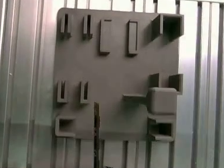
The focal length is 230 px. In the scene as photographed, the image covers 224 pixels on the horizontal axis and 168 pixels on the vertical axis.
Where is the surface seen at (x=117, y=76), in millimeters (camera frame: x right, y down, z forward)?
(8, -13, 392)

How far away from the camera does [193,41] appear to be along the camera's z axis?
1.392 feet

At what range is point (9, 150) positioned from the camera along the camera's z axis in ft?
1.195

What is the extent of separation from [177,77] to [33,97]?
0.234 metres

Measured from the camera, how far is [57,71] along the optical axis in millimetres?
378

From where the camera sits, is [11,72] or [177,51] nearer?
[11,72]

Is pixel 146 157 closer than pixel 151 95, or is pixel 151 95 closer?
pixel 151 95

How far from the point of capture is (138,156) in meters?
0.399

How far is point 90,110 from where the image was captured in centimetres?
38.3

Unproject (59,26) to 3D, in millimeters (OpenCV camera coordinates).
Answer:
(-87, -96, 382)

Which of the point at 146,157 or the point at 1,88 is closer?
the point at 1,88

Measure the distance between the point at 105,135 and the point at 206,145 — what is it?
6.92 inches

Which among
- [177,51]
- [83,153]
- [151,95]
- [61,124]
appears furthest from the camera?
[177,51]

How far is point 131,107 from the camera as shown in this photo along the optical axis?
393 mm

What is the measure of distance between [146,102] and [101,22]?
172 mm

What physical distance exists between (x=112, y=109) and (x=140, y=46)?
117mm

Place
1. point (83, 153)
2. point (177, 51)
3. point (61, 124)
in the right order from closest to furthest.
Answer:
1. point (61, 124)
2. point (83, 153)
3. point (177, 51)

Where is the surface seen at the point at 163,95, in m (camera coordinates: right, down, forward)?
(0.054, 0.012, 0.259)

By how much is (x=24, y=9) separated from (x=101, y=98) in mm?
200

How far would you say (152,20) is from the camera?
1.334 feet

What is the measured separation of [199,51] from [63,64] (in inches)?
9.32

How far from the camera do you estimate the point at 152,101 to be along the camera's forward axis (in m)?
0.258

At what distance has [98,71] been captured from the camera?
0.388 metres
